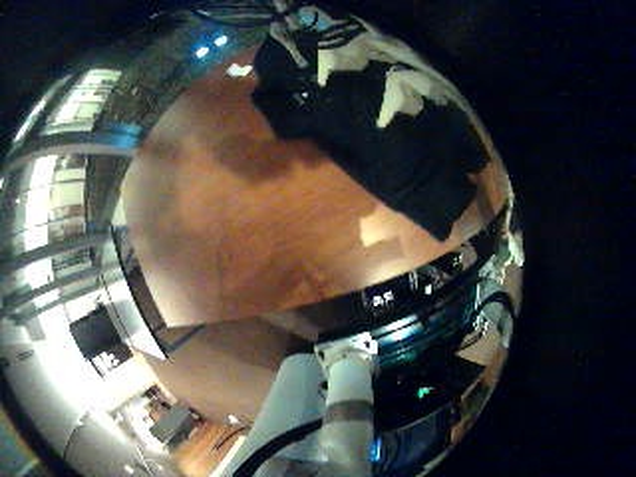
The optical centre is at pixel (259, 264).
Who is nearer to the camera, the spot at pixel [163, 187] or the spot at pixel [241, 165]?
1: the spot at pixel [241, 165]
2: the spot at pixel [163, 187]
1
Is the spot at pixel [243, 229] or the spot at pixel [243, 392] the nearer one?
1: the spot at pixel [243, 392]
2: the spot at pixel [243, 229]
2
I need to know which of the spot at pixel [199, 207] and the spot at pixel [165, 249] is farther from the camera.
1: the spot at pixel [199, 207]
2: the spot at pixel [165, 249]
2
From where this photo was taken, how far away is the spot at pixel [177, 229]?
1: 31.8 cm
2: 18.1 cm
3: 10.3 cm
1
